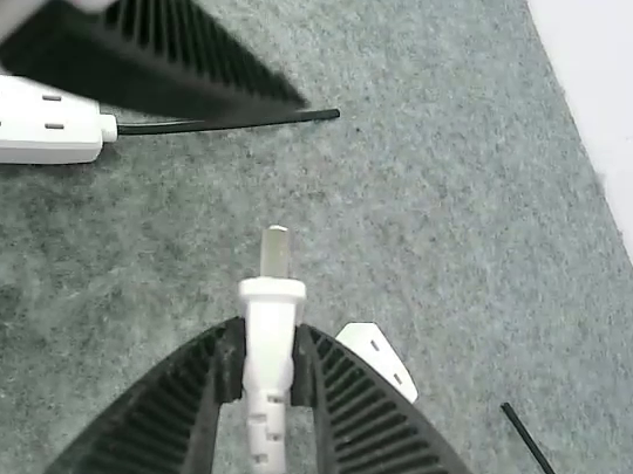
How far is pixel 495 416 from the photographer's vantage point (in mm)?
314

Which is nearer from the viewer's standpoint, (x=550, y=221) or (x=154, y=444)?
(x=154, y=444)

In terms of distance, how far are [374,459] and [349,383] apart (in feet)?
0.076

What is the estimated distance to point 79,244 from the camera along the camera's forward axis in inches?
8.69

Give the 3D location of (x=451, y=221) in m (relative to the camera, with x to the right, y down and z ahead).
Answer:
(0.086, -0.010, 0.338)

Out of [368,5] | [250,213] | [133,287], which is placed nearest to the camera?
[133,287]

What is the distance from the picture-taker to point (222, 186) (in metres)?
0.262

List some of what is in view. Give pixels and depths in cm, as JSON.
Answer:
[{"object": "small white plug", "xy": [271, 359], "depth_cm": 12.7}]

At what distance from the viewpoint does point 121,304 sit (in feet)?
0.730

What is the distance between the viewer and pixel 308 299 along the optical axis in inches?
10.60

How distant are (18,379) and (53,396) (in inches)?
0.55

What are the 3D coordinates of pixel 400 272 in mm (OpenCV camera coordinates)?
(48, 20, 306)

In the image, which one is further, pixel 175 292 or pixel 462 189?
pixel 462 189

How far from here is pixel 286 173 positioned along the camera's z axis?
0.283m

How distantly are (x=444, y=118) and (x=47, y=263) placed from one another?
262mm

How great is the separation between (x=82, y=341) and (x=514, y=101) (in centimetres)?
34.4

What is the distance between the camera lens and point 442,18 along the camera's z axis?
38.8cm

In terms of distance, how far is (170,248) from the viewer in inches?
9.44
